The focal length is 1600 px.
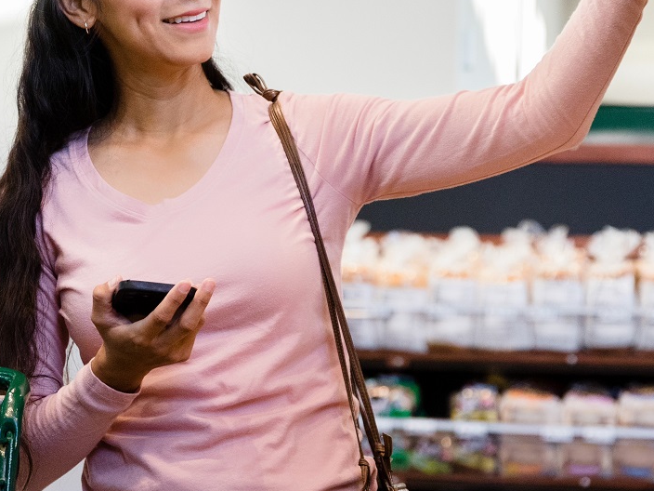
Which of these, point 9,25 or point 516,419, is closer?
point 516,419

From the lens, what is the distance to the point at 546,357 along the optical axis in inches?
182

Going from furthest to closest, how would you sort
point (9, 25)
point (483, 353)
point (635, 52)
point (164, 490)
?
point (635, 52)
point (9, 25)
point (483, 353)
point (164, 490)

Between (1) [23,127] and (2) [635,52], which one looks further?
(2) [635,52]

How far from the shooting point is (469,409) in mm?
4667

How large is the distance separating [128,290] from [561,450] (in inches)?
127

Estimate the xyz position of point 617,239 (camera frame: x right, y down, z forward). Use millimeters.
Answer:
(834, -18, 4781)

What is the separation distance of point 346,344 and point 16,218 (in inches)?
17.2

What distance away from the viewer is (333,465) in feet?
5.77

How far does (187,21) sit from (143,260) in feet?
0.99

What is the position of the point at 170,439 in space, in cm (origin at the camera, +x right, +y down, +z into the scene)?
(-17, 21, 176)

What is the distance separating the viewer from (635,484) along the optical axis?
4594mm

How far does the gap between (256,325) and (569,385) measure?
10.8ft

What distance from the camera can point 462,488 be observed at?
4.67 m

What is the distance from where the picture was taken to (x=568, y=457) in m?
4.65

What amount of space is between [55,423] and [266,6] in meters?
3.75

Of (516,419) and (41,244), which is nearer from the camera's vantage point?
(41,244)

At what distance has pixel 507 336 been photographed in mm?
4644

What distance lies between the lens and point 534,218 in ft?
16.2

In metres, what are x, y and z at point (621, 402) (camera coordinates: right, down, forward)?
(0.83, 0.44, 4.68)

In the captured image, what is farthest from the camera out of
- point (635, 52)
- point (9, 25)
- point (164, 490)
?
point (635, 52)

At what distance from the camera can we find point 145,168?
1.93 metres

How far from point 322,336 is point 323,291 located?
5 centimetres
